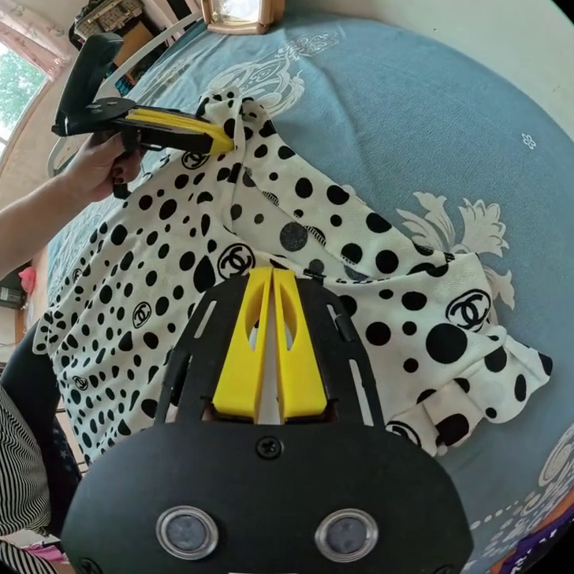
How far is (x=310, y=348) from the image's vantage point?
78mm

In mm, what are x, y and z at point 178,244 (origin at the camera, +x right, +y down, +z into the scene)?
(-133, -52, 247)

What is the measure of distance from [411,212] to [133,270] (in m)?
0.343

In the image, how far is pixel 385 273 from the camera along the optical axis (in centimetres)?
17.3

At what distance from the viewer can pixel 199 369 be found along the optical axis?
6.7 cm

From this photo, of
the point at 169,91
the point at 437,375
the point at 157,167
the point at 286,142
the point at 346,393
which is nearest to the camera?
the point at 346,393

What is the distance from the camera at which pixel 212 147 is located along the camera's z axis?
21.3 centimetres

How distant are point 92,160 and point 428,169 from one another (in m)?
0.348

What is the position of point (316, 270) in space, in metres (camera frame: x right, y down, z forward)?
(0.026, -0.015, 0.195)

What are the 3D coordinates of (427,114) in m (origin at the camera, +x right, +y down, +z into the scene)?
(0.167, -0.193, 0.177)

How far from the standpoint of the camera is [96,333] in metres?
0.269

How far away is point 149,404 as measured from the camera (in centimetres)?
21.4

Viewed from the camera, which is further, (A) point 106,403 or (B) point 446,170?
(A) point 106,403

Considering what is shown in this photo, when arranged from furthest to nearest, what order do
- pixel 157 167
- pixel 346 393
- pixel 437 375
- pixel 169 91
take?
pixel 169 91 > pixel 157 167 > pixel 437 375 > pixel 346 393

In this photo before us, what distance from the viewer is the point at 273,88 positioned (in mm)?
252

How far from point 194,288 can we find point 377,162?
0.233 metres

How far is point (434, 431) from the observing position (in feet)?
0.447

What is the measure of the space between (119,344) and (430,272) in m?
0.362

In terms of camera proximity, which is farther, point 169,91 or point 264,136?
point 169,91

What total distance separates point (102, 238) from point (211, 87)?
1.152 feet

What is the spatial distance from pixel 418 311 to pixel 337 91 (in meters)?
0.281

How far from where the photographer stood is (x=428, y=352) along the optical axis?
5.97 inches

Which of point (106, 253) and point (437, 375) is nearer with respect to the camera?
point (437, 375)
